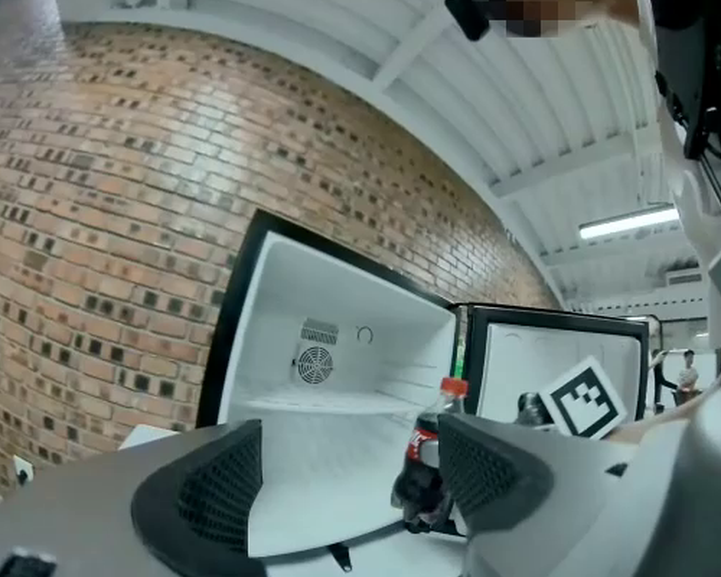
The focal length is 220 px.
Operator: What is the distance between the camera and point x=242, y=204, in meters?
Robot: Point x=242, y=204 sits about 0.694 meters away.
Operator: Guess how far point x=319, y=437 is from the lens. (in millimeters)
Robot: The depth is 434 millimeters.
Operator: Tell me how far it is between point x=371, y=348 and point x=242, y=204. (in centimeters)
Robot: That's roughly 65.1 centimeters.
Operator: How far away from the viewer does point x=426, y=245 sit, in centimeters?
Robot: I'd estimate 120.2 centimeters.
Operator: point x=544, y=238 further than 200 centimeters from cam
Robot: Yes.
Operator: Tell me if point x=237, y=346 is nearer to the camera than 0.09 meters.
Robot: No.
